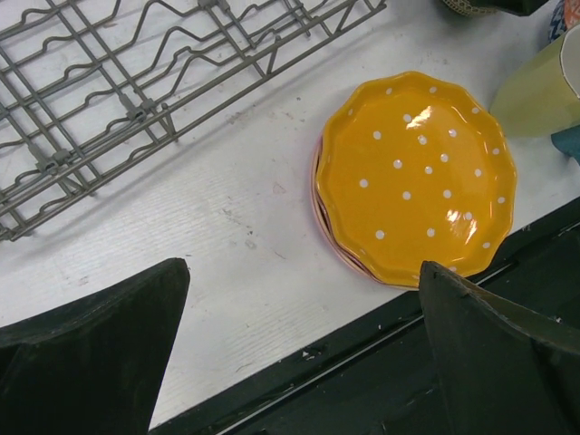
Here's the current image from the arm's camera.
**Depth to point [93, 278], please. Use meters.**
0.343 m.

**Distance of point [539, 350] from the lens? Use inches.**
2.6 in.

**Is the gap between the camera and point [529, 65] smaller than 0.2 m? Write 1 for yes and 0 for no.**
0

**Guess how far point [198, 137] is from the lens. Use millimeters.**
373 mm.

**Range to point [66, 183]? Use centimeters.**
34.4 cm.

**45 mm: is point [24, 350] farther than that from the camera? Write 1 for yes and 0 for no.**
1

